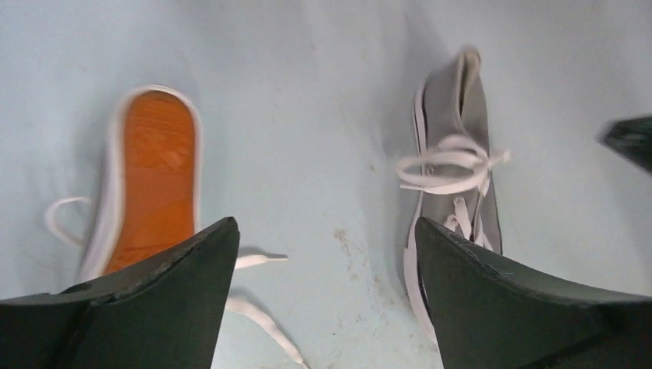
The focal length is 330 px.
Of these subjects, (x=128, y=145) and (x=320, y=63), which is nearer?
(x=128, y=145)

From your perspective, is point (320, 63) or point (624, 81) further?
point (624, 81)

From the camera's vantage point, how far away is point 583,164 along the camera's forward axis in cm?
34.3

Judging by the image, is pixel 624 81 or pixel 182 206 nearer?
pixel 182 206

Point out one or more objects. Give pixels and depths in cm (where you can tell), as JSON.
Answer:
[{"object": "loose lace", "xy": [261, 323]}, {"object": "overturned shoe", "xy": [152, 175], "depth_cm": 24.8}]

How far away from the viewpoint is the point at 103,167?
9.48 inches

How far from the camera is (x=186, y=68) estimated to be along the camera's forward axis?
314 millimetres

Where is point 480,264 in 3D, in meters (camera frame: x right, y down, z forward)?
(0.042, 0.022, 0.091)

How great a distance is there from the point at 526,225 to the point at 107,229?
368 mm

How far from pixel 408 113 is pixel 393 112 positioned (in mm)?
16

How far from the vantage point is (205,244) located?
0.113 metres

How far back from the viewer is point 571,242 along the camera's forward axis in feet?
1.091

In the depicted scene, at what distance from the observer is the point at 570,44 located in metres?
0.358

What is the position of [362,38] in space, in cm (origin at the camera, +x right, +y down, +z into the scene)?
(3.5, -15.0, 33.6)

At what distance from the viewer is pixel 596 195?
13.41 inches

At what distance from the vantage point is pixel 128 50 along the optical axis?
311mm

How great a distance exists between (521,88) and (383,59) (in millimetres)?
151

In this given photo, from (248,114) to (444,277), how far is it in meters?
0.254
